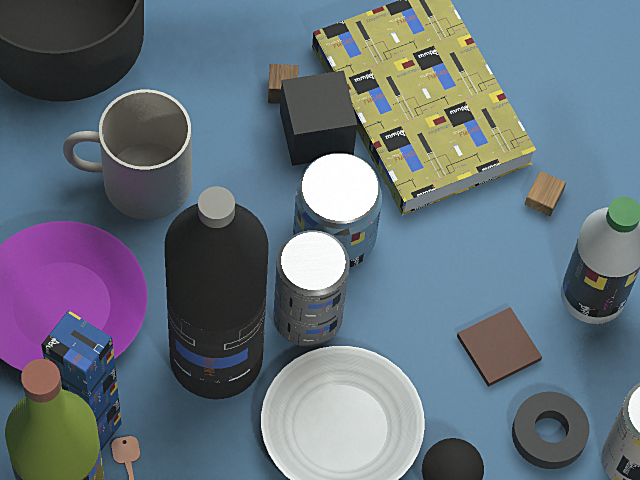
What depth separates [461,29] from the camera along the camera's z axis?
208.1 centimetres

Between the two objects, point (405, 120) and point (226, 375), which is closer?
point (226, 375)

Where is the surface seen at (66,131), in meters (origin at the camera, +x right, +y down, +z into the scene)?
(-0.252, -0.108, 2.041)

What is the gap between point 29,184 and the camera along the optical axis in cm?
201.2

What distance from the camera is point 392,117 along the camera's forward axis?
6.663 feet

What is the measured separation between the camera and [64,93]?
2.041 m

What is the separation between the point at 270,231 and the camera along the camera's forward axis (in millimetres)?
2001

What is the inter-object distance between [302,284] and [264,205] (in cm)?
19.1

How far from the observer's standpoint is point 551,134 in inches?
81.28

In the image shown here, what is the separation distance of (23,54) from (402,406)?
499mm

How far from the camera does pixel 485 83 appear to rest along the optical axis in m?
2.054

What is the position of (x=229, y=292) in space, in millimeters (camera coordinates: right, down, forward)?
(-76, 44, 1714)

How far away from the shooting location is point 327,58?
2060 mm

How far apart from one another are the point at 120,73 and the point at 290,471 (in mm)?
457

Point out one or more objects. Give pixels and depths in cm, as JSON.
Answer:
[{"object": "plate", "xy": [342, 417], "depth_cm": 191.2}, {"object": "can", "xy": [310, 288], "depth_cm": 184.0}]

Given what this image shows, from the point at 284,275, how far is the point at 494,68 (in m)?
0.387

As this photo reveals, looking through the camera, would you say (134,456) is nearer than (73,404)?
No

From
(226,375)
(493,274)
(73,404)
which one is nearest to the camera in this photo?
(73,404)
